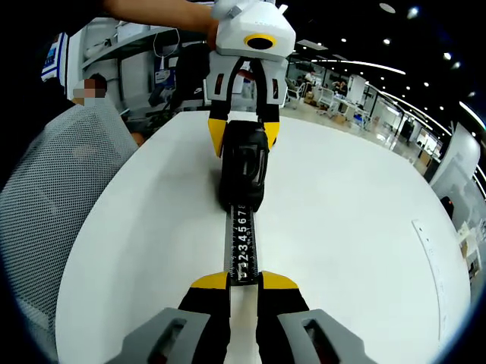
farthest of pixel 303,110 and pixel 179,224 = pixel 303,110
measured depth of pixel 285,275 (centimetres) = 13
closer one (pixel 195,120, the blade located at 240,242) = blade located at 240,242
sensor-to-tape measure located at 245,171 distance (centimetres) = 15
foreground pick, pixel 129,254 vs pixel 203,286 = pixel 203,286
